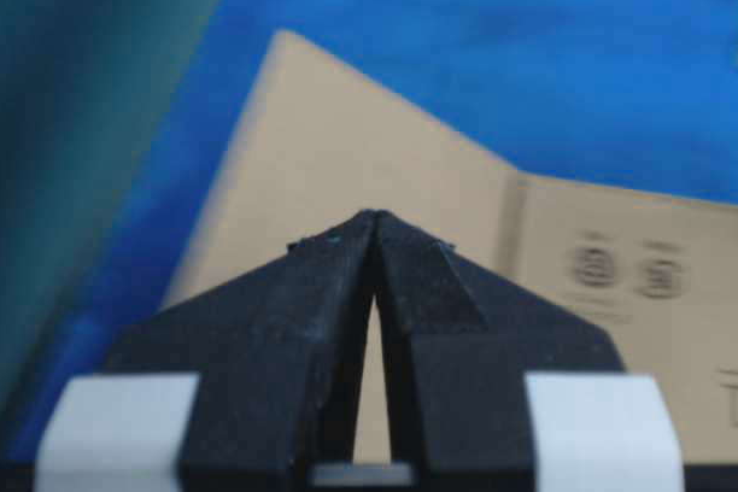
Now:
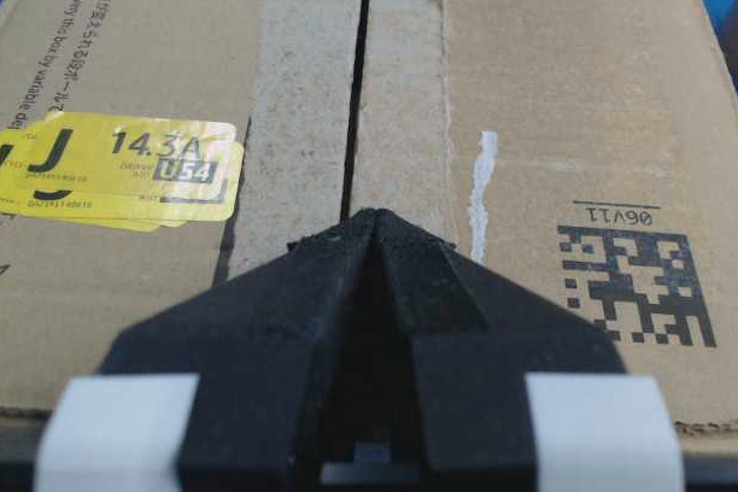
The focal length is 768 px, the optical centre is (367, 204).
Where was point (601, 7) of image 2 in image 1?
out of view
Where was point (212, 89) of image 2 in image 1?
out of view
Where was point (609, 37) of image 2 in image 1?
out of view
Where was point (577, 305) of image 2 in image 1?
out of view
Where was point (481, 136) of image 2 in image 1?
out of view
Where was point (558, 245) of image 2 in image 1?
out of view
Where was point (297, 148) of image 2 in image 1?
out of view
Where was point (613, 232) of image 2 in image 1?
out of view
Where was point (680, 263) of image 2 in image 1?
out of view
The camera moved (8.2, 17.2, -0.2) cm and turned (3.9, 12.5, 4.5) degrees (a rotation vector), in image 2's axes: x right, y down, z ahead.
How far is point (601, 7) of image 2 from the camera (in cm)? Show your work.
In image 1: out of view, so can't triangulate
Depth ≈ 21.2 cm
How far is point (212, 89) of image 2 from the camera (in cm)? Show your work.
In image 1: out of view, so can't triangulate
Depth ≈ 18.8 cm
